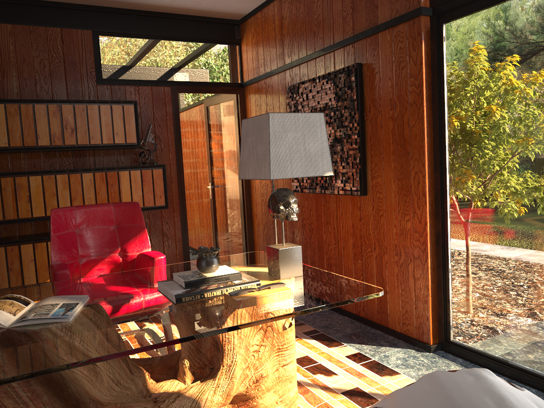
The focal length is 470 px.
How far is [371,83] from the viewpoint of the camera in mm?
3037

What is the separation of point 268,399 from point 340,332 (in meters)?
1.18

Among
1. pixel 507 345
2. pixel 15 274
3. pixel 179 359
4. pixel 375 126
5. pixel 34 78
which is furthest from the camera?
pixel 34 78

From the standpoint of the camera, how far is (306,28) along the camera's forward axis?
3638mm

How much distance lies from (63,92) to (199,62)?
4.14 ft

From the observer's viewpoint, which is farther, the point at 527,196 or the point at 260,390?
the point at 527,196

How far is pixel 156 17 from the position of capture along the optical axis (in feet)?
14.0

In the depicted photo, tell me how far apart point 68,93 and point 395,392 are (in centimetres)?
364

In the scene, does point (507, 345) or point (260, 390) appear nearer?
point (260, 390)

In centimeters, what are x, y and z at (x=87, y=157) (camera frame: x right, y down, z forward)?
(-159, -40, 406)

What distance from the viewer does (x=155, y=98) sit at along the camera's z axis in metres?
4.31

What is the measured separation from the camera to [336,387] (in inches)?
94.9

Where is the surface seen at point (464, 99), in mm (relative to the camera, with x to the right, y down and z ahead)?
(1028, -560, 2514)

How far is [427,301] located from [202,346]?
1.40 meters

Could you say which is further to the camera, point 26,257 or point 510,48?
point 26,257

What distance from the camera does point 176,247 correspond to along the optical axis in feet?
14.6

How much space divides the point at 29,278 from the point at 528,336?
11.1ft

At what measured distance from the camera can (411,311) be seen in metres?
2.90

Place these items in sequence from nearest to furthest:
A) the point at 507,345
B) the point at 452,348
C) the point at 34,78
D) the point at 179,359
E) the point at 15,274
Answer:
the point at 179,359
the point at 507,345
the point at 452,348
the point at 15,274
the point at 34,78

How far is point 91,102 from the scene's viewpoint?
378cm

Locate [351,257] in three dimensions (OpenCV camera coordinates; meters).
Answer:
(0.57, 0.38, 3.39)

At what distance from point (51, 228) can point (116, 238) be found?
425 millimetres

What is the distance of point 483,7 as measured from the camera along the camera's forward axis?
2360mm
